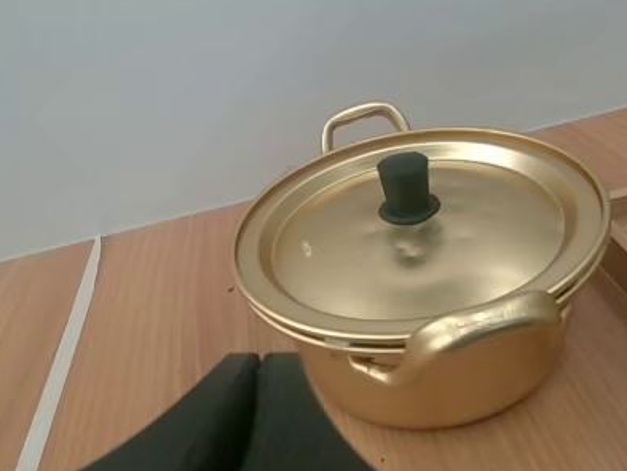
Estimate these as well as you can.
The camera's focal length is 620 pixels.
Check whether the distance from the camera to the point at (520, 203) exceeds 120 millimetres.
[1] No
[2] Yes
2

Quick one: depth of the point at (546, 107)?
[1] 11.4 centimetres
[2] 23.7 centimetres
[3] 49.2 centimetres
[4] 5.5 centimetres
3

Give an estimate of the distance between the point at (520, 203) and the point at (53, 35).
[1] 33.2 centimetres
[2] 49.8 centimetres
1

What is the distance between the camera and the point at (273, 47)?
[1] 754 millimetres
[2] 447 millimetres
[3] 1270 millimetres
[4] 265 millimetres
2

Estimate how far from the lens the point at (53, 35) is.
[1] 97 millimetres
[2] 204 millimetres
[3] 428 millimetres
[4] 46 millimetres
3

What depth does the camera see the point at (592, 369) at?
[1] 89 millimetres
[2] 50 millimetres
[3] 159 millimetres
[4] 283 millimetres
4

